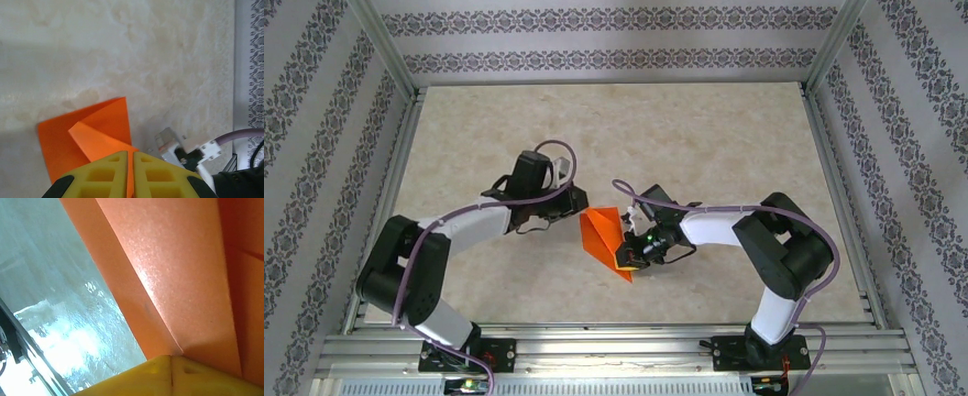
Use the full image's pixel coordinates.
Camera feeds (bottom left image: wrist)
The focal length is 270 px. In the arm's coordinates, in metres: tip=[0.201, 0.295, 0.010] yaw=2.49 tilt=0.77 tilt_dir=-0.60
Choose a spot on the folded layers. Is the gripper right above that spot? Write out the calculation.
Folded layers: at (190, 223)
Where the gripper would land: (175, 366)
Error right in the image ≈ 0.007 m
Error up in the image ≈ 0.054 m
Image right, in the arm's axes = (cos(yaw), sin(yaw)) = (cos(2.49), sin(2.49)) = (-0.795, 0.606)
Image up, in the arm's axes = (-sin(yaw), cos(yaw)) = (-0.606, -0.795)
Move = error right * image right + error up * image up = 0.007 * (-0.795, 0.606) + 0.054 * (-0.606, -0.795) = (-0.038, -0.039) m
Target = tip + move = (0.201, 0.295) + (-0.038, -0.039) = (0.163, 0.256) m
Distance to move = sqrt((-0.038)^2 + (-0.039)^2) = 0.054 m
Lined up (within 0.02 m)? 0.054 >= 0.02, so no
